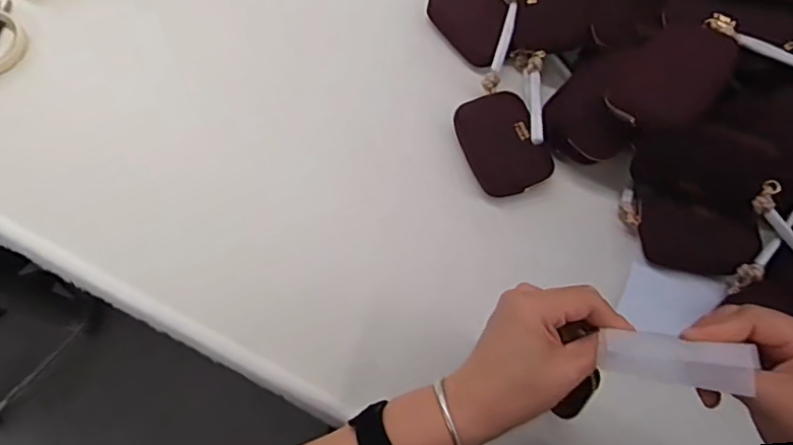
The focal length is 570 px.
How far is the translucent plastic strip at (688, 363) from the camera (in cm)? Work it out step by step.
Endpoints: (598, 351), (760, 369)
Physical size ≈ 10.0 cm
Apparent size = √((760 - 598)² + (369 - 351)²) = 163 px
Distance from the camera = focal length · physical size / apparent size = 570 · 10.0 / 163 = 35.0 cm
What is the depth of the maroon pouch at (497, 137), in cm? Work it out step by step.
Endpoints: (474, 99), (522, 192)
Physical size ≈ 11.4 cm
Apparent size = √((522 - 474)² + (192 - 99)²) = 105 px
Distance from the camera = focal length · physical size / apparent size = 570 · 11.4 / 105 = 61.9 cm
